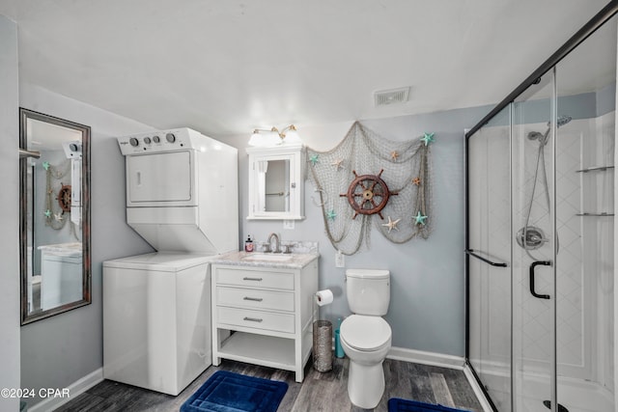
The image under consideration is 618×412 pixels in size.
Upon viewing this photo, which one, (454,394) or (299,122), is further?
(299,122)

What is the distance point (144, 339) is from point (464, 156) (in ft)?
9.77

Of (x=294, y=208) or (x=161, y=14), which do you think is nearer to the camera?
(x=161, y=14)

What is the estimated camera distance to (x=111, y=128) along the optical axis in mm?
2201

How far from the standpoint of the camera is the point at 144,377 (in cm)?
193

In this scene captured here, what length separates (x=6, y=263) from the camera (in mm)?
1143

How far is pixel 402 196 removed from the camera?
2.36 metres

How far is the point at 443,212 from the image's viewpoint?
227 cm

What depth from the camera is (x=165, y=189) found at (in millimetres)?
2186

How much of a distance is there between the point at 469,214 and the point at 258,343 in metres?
2.23

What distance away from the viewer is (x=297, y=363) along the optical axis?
2025mm

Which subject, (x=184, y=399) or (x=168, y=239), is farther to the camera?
(x=168, y=239)

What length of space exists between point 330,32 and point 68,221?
2190 millimetres

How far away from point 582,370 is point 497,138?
4.72ft

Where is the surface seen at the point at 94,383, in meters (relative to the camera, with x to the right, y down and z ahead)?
(-1.67, 1.38, 1.98)

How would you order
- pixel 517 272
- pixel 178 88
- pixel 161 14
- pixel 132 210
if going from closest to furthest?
pixel 161 14 < pixel 517 272 < pixel 178 88 < pixel 132 210

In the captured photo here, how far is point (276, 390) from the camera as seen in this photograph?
1.91 m

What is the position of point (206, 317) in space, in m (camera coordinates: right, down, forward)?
(-0.88, 0.96, 2.18)

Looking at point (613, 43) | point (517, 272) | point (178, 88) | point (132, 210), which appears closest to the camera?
point (613, 43)

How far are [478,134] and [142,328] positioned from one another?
2.99 meters

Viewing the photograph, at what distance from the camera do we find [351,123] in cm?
251

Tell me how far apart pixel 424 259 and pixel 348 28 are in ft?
6.30

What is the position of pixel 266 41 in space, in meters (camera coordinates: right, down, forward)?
(-0.22, -0.86, 1.33)
